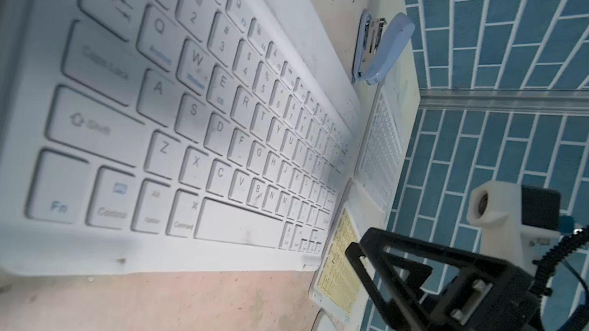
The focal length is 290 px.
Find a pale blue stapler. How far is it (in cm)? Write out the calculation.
Location: (382, 49)
Edge pixels: (356, 44), (402, 52)
Size in the image = √((402 − 356)² + (52 − 44)²) = 47 px
True size ≈ 4.3 cm
Depth = focal length × true size ÷ size in the image = 290 × 4.3 ÷ 47 = 26.5 cm
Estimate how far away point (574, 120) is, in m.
0.56
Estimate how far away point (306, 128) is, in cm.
19.4
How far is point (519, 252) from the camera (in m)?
0.19
